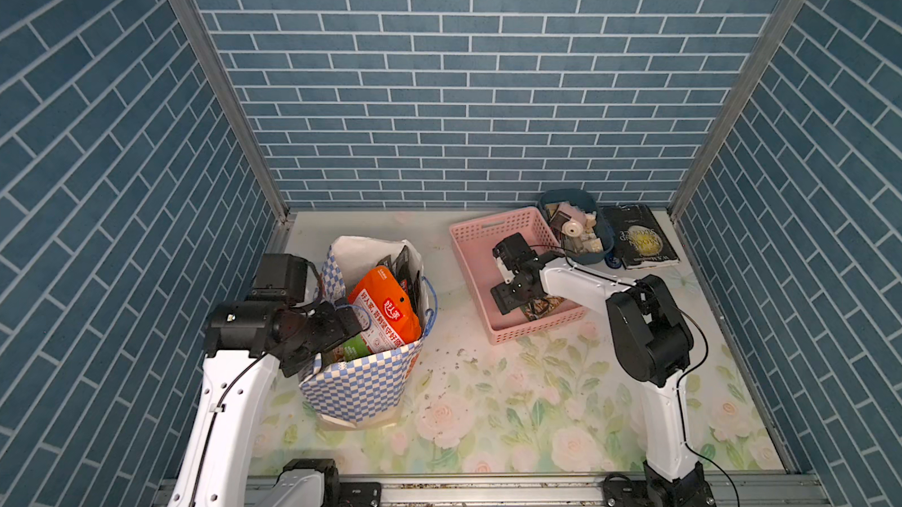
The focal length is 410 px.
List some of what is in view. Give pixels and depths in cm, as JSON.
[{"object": "black book with yellow picture", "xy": [638, 241], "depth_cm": 114.5}, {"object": "pink paper roll", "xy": [573, 229], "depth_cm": 110.6}]
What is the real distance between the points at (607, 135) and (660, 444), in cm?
74.7
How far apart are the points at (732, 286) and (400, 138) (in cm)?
91.5
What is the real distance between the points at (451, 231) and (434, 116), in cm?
29.4
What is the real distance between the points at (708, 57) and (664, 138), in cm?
21.1
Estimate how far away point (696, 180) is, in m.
1.164
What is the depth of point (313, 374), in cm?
64.7
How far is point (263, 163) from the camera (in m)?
1.121
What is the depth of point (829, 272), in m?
0.752
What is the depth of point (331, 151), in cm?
111.9
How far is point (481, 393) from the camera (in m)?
0.889
